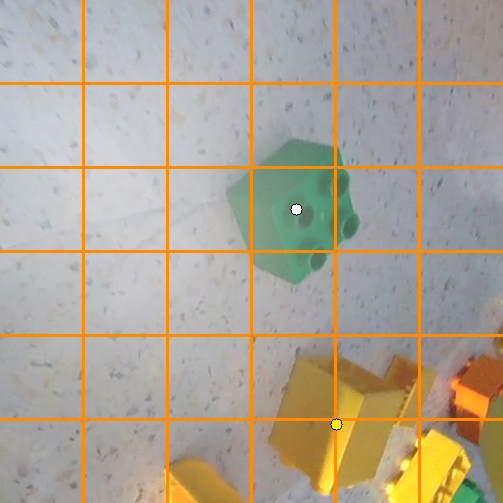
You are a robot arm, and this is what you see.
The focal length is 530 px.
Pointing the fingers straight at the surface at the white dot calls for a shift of 2 centimeters right and 1 centimeter up.
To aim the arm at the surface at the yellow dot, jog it 4 centimeters right and 8 centimeters down.
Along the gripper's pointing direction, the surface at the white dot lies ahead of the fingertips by 7 centimeters.
